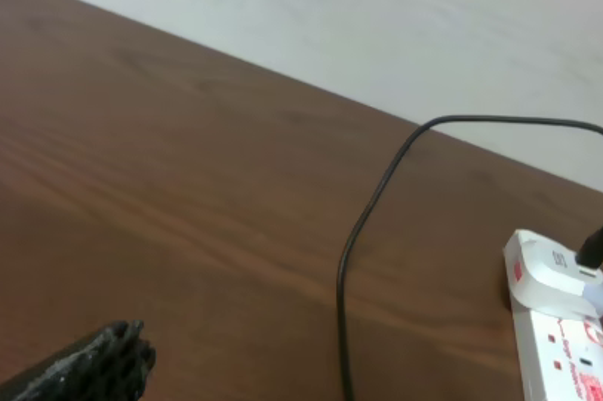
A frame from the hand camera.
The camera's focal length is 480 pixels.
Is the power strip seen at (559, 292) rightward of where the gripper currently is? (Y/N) Y
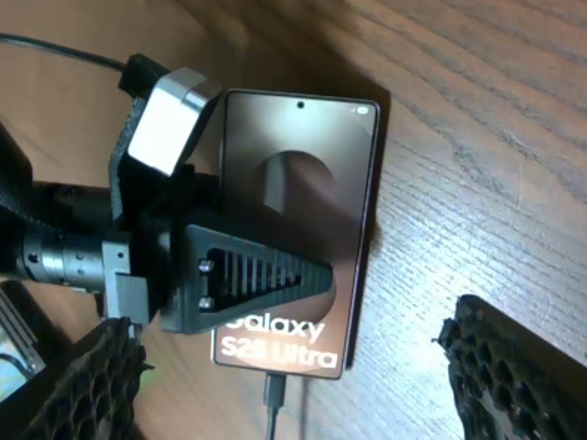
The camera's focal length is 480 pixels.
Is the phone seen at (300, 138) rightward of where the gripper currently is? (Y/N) Y
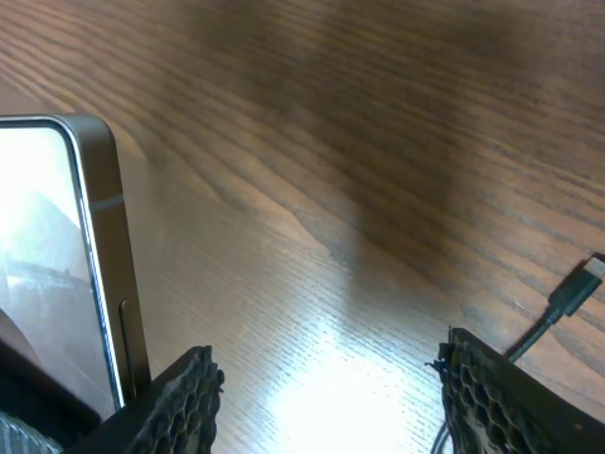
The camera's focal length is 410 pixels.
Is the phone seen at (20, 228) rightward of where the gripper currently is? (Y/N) N
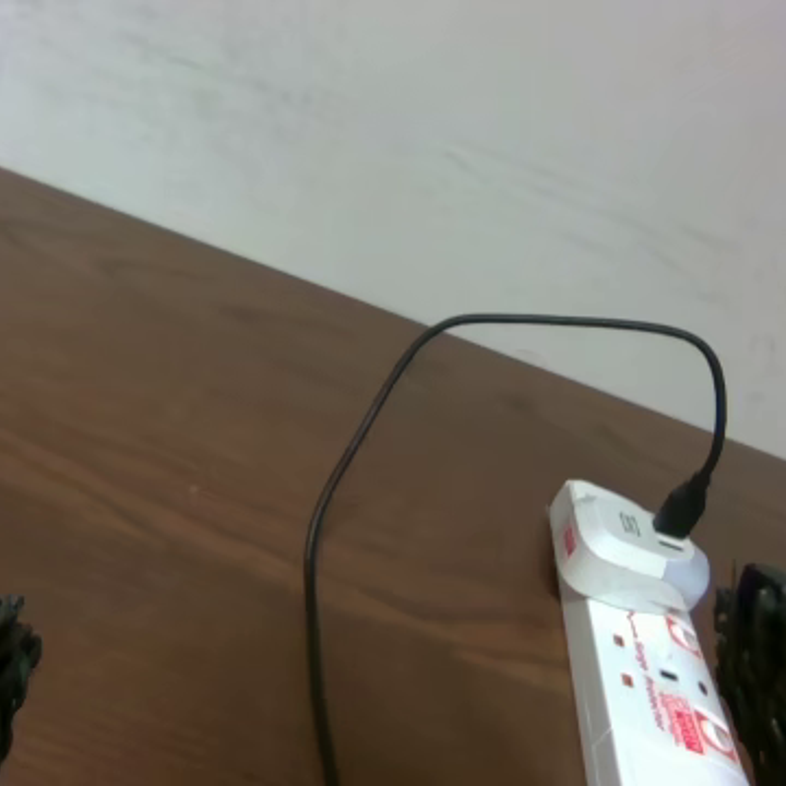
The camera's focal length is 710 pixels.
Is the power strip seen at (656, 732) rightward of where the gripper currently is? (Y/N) Y
